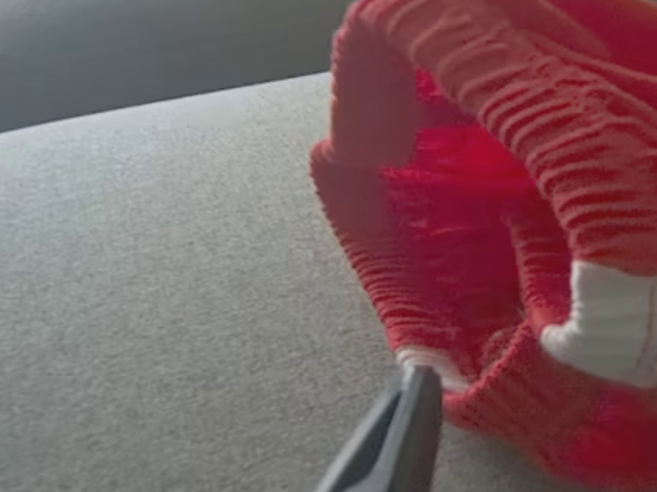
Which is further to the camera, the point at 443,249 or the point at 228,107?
the point at 228,107

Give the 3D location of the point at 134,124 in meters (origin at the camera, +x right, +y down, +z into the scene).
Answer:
(-0.064, -0.042, 0.297)

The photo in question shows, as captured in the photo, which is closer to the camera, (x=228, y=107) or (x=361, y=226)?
(x=361, y=226)

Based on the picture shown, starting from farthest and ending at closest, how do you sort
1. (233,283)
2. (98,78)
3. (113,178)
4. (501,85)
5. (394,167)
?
(98,78)
(113,178)
(233,283)
(394,167)
(501,85)

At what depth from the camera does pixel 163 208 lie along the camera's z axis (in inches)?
9.51

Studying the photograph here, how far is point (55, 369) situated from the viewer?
0.633 feet

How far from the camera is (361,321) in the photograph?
0.611ft

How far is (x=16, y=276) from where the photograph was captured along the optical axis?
226 mm

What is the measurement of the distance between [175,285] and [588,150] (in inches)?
5.14

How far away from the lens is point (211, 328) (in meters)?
0.19

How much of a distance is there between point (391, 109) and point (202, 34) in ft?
1.20

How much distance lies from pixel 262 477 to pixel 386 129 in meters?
0.07

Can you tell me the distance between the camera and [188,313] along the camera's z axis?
0.20m

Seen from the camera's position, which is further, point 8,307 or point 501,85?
point 8,307

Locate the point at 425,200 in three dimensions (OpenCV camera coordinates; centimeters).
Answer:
(1.9, -1.0, 15.7)

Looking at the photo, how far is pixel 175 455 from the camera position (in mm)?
166

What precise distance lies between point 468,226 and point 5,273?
5.11 inches

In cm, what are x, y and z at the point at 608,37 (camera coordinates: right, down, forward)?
(4.9, -3.9, 13.1)

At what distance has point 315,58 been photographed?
0.48 m

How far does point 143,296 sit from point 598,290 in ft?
0.45

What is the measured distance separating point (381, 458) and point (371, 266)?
0.257 ft

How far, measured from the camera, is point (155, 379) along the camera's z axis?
184mm

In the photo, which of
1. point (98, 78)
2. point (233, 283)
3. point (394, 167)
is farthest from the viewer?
point (98, 78)
